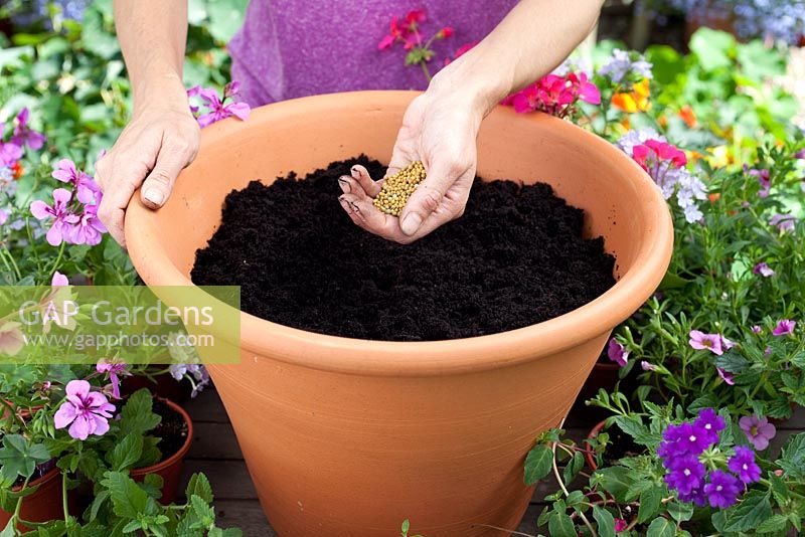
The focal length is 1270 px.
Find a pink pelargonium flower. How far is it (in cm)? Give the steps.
Location: (554, 95)
Edge pixels: (501, 103), (597, 87)
Size in pixels = sqrt((597 - 501)**2 + (103 - 87)**2) = 97 px
Actual size ~ 10.0 cm
Depth = focal length * actual size / size in pixels = 1270 * 10.0 / 97 = 130.9 cm
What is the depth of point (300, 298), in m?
1.136
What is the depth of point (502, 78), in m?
1.142
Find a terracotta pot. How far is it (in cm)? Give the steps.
Location: (169, 463)
Edge pixels: (159, 500), (183, 408)
Size in pixels = sqrt((183 - 159)**2 + (500 - 408)**2) = 95 px
Actual size ~ 9.1 cm
Depth = focal length * actual size / size in pixels = 1270 * 9.1 / 95 = 121.7 cm
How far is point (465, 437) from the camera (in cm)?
105.1
